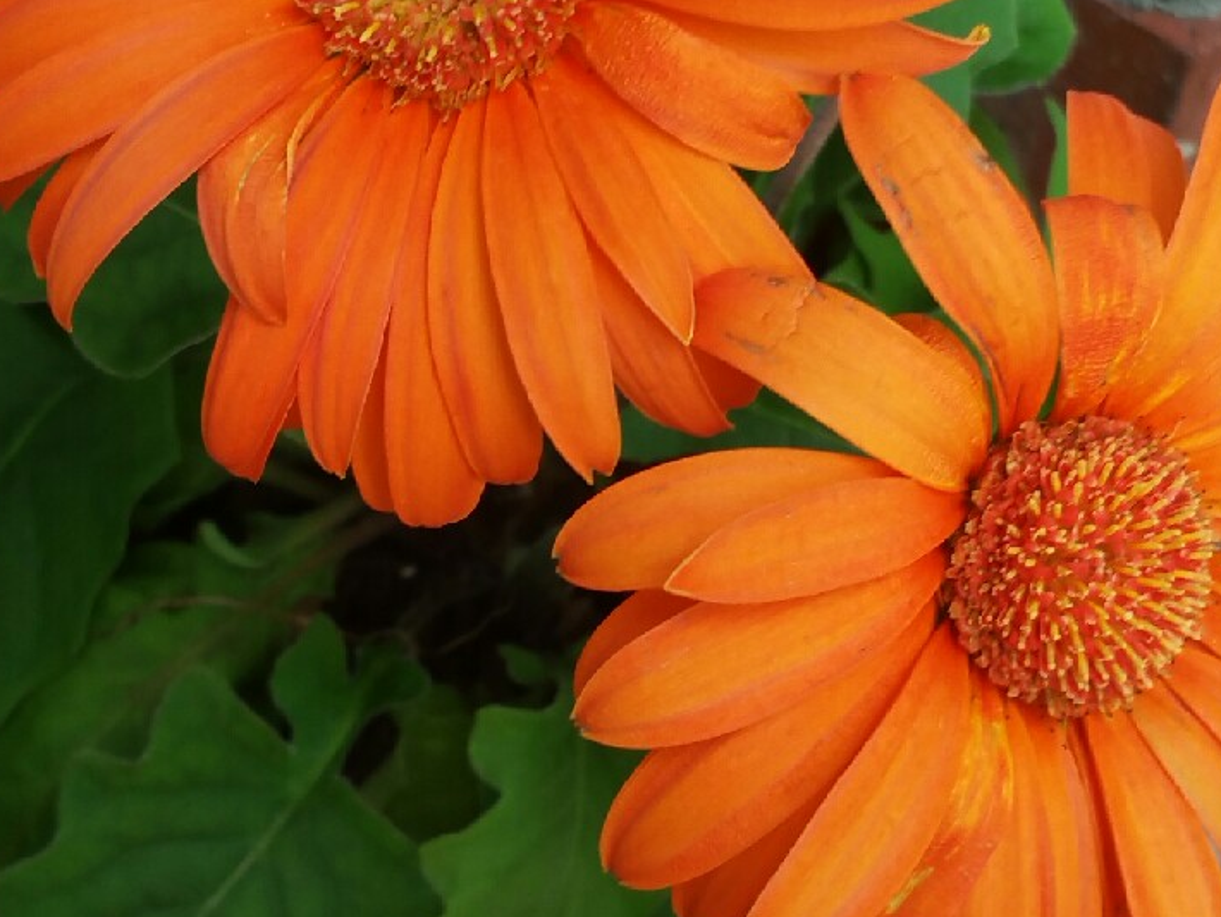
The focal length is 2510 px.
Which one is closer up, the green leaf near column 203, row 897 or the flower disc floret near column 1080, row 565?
flower disc floret
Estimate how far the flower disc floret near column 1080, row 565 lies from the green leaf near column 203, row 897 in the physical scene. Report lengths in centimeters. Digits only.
11
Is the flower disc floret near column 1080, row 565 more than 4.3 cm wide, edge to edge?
no
